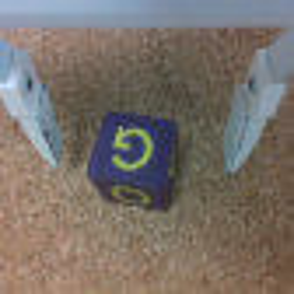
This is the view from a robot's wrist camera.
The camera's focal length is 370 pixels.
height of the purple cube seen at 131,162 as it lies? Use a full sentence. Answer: As it sits, the purple cube seen at 131,162 is 3.5 centimeters tall.
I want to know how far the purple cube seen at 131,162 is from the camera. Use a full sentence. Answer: The camera sees the purple cube seen at 131,162 at a depth of 15.9 centimeters.
